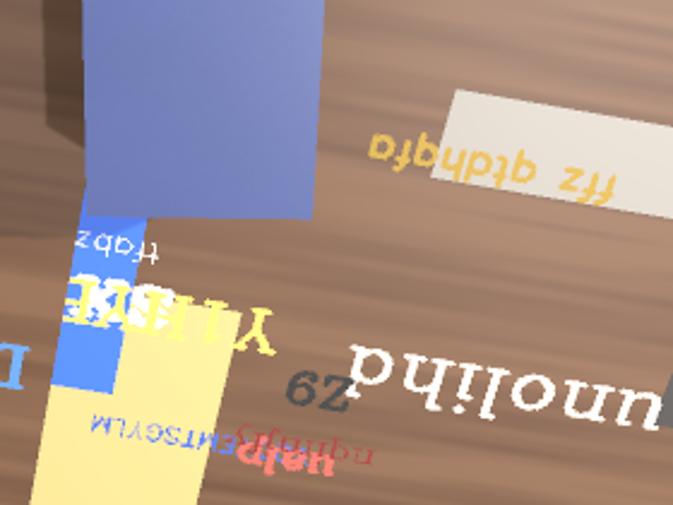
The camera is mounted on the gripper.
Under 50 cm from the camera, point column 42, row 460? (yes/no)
yes
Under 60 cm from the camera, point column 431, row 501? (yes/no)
yes
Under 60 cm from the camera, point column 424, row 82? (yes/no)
yes
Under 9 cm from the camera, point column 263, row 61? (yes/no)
no
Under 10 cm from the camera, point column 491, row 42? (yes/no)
no
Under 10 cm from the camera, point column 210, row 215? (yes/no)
no
